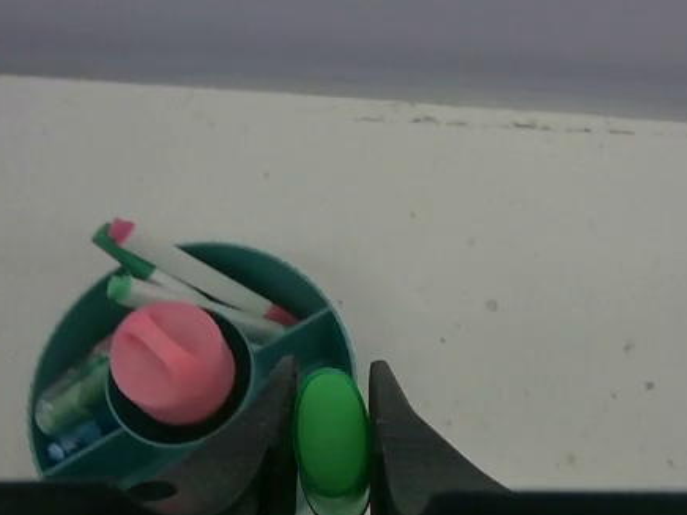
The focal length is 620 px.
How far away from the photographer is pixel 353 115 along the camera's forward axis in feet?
1.53

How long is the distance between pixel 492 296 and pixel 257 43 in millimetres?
260

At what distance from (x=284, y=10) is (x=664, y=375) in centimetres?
35.5

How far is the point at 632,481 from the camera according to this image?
34.2 cm

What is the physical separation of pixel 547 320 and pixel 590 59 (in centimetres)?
20.9

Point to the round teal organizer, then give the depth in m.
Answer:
(40, 396), 0.277 m

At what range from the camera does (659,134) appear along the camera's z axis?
0.46m

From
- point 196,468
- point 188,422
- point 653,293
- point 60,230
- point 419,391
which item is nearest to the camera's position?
point 196,468

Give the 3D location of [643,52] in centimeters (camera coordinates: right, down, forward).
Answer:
(22.1, -15.0, 45.2)

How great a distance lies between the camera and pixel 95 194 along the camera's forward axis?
43.8 cm

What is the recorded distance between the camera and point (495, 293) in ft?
1.31

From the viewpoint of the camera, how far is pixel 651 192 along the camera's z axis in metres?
0.43

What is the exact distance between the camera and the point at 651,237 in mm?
415

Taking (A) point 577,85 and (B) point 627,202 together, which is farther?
(A) point 577,85

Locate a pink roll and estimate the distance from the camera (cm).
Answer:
(172, 364), 21.5 cm

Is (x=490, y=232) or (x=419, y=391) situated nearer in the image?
(x=419, y=391)

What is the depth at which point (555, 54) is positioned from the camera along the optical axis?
0.46 metres

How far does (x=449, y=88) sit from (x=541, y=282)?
0.17 meters

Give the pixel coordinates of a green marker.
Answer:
(330, 438)

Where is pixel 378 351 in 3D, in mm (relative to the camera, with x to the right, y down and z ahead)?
(22, 59, 381)
